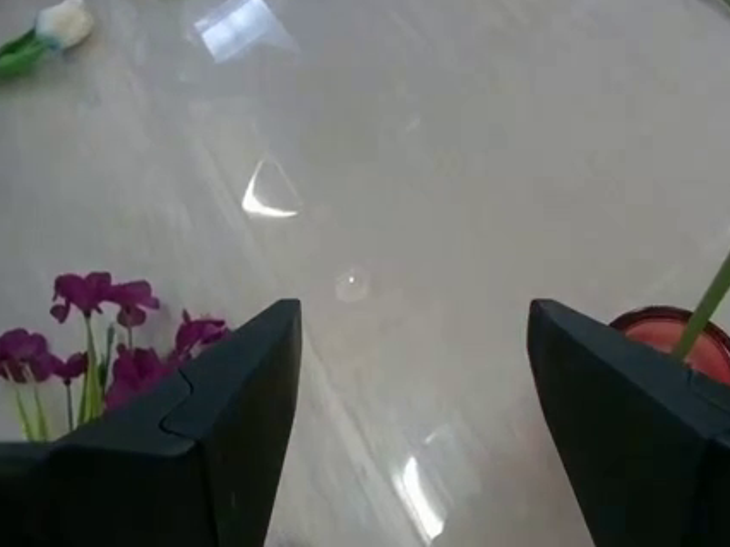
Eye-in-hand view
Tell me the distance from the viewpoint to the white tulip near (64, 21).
~46.2cm
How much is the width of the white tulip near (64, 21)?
~4.6cm
